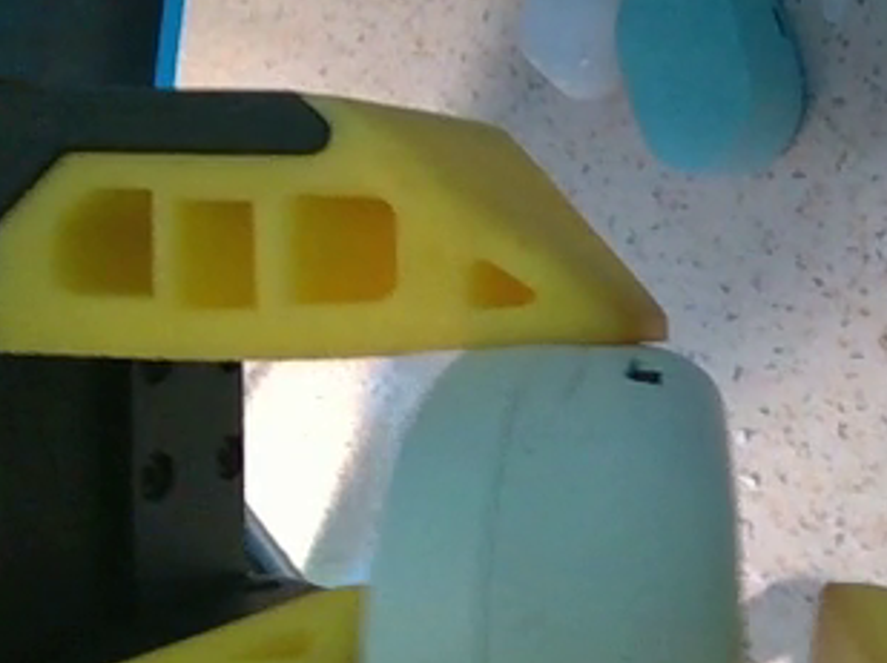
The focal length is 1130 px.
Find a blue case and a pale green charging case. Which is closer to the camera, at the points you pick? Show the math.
Blue case: at (704, 55), depth ≈ 26.5 cm
Pale green charging case: at (546, 644), depth ≈ 7.6 cm
Comparison: 7.6 < 26.5
Answer: pale green charging case
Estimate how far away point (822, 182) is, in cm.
26.9
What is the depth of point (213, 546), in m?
0.162
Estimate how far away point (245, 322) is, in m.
0.106
